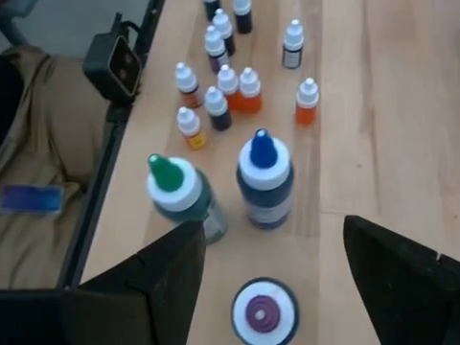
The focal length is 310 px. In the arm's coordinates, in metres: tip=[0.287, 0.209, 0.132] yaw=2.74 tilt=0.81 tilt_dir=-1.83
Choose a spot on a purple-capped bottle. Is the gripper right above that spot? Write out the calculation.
Purple-capped bottle: pixel (264, 310)
Going straight down, the gripper lands at: (286, 275)
Offset right in the picture ~ -0.007 m
Offset up in the picture ~ -0.026 m
Picture right, in the arm's axes = (cos(yaw), sin(yaw)) = (cos(2.74), sin(2.74)) = (-0.920, 0.391)
Picture up, in the arm's axes = (-sin(yaw), cos(yaw)) = (-0.391, -0.920)
Move = offset right * picture right + offset up * picture up = -0.007 * (-0.920, 0.391) + (-0.026) * (-0.391, -0.920) = (0.017, 0.021) m
Target = tip + move = (0.287, 0.209) + (0.017, 0.021) = (0.304, 0.230) m
Distance to move = sqrt(0.017**2 + 0.021**2) = 0.027 m
Lined up (within 0.02 m)? 0.027 >= 0.02, so no
